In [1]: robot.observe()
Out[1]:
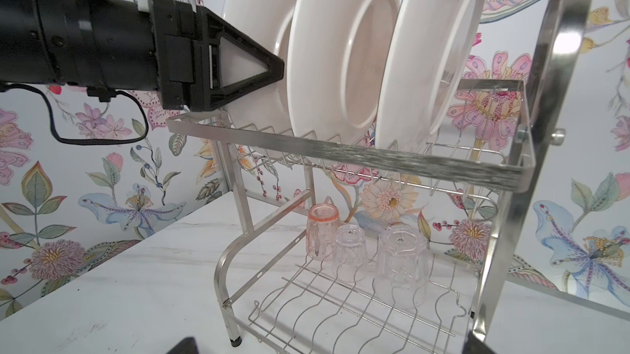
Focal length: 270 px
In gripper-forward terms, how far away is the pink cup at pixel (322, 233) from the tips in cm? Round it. 34 cm
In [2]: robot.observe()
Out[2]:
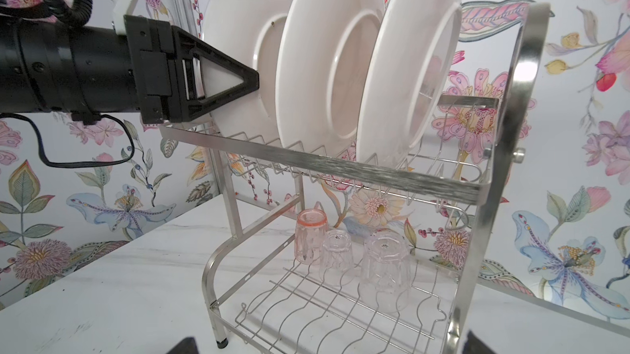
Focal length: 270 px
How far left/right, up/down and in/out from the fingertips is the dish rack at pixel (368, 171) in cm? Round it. Right: 3 cm; up: 3 cm; forward: 9 cm
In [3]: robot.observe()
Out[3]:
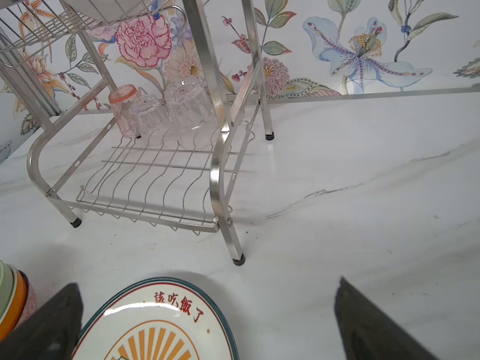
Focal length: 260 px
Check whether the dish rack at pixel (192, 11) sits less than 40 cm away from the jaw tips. Yes
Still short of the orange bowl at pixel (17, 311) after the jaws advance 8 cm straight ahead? Yes
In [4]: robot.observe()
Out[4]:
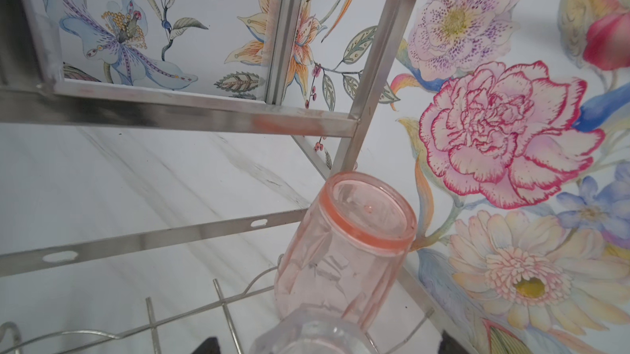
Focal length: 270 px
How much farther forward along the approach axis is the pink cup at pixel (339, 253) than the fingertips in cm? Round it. 5 cm
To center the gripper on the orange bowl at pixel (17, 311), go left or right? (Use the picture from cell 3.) Left
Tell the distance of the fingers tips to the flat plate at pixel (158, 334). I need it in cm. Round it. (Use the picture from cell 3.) 25 cm
